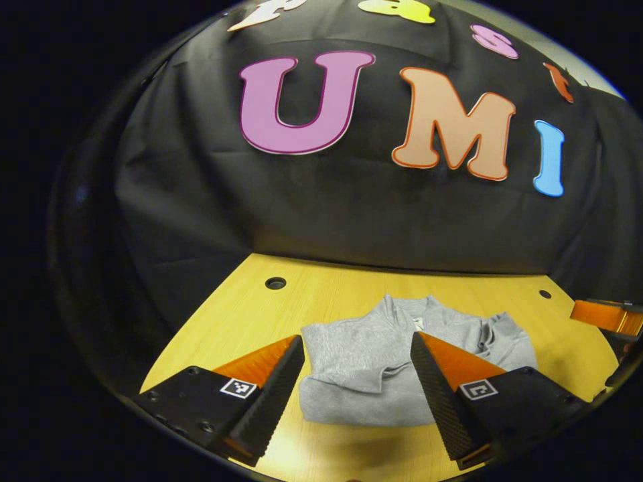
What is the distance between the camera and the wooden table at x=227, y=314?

41.1 cm

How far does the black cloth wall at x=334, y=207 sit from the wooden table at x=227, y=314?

38.1 cm

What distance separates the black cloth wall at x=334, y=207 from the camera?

52.7 cm

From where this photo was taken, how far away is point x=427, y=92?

33.2 cm

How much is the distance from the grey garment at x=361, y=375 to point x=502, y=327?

34.3 cm

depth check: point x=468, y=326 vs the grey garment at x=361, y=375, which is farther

point x=468, y=326

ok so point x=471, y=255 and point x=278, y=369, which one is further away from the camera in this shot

point x=471, y=255

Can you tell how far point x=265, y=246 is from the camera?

63.4 cm

